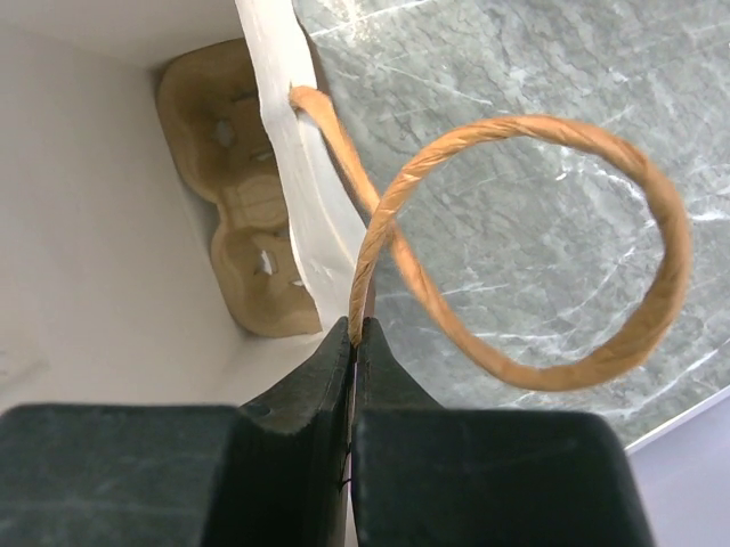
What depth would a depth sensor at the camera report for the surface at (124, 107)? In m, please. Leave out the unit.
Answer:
0.249
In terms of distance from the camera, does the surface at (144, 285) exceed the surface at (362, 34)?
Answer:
nope
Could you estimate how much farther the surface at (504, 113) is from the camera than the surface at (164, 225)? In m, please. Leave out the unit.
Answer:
0.091
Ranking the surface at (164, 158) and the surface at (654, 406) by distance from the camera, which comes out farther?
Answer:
surface at (654, 406)
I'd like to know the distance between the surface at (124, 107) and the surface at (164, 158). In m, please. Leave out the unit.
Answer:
0.037
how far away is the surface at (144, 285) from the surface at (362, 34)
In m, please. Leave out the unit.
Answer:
0.242
